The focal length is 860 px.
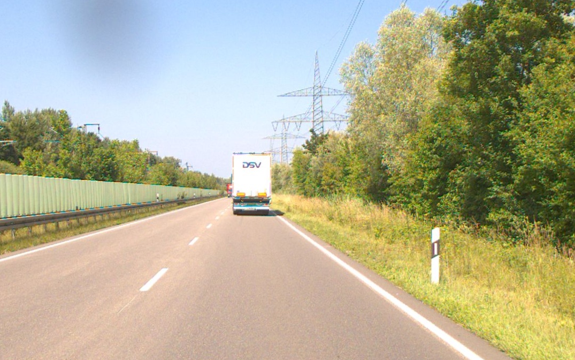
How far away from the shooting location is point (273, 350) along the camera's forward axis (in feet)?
28.0

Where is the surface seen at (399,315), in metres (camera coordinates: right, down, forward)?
(1.43, 1.65, 11.02)

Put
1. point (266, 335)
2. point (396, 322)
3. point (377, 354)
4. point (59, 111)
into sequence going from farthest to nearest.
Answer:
point (59, 111) > point (396, 322) > point (266, 335) > point (377, 354)

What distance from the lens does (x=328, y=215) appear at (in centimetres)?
4712

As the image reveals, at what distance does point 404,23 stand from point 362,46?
109 inches

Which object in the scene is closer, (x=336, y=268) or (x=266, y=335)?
(x=266, y=335)

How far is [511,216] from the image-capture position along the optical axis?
24529 mm

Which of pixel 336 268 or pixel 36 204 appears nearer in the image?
pixel 336 268

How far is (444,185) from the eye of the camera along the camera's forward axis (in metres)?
35.6

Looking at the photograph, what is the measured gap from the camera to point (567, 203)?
829 inches

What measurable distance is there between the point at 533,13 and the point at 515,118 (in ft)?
9.31

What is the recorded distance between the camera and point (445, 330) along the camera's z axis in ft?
32.7

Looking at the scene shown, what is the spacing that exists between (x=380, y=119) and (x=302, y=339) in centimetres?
3546

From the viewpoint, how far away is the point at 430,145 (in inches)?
1337

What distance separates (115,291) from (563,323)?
6636 mm

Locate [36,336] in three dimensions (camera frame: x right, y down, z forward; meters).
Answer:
(-2.70, 1.60, 9.21)

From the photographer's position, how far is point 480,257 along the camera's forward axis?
17.0 metres

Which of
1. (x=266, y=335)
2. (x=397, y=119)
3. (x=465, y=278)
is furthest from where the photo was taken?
(x=397, y=119)

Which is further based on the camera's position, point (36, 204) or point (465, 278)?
point (36, 204)

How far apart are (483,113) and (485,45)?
2.11 meters

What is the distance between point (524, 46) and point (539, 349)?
1721cm

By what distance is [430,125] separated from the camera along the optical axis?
3489cm

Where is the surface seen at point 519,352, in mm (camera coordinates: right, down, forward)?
(2241, 1594, 8412)
